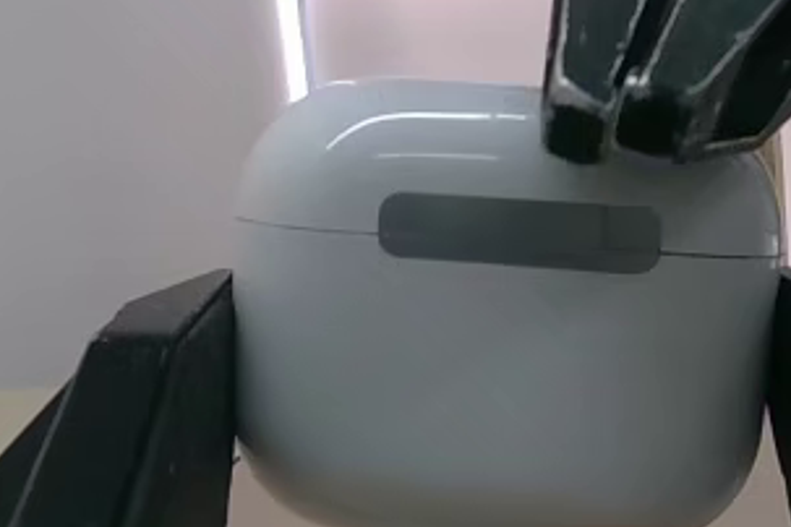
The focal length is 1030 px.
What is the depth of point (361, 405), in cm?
9.1
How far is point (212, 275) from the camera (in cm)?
10.0
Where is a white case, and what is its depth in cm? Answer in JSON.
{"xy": [499, 340], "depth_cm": 8.9}
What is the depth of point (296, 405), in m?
0.092
